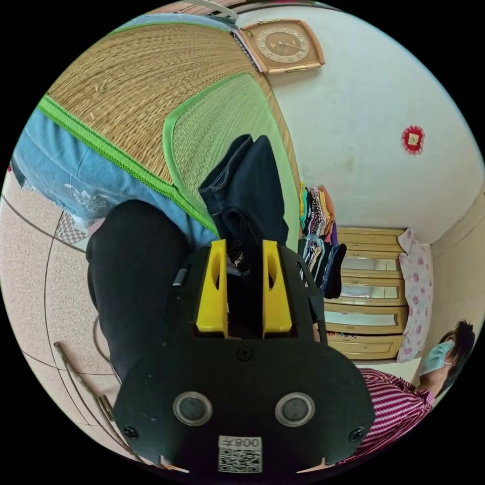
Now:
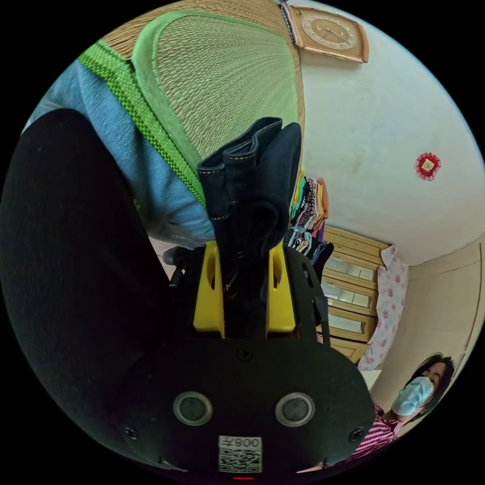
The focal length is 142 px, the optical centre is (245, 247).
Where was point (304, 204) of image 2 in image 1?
[311, 213]
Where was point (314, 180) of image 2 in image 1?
[315, 188]
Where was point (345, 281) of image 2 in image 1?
[370, 277]
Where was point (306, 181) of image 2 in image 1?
[308, 191]
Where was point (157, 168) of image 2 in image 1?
[195, 230]
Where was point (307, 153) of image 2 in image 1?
[302, 166]
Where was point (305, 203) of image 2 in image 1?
[312, 212]
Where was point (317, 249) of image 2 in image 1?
[331, 252]
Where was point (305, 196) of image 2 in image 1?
[310, 205]
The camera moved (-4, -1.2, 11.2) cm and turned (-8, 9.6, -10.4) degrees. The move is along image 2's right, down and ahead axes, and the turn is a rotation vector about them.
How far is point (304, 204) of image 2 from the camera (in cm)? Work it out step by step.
In image 1: (311, 213)
Lens distortion: too large to triangulate
Depth by eye ≈ 101.3 cm
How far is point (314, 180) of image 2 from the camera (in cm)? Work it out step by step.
In image 1: (315, 188)
Lens distortion: too large to triangulate
Depth by eye ≈ 103.4 cm
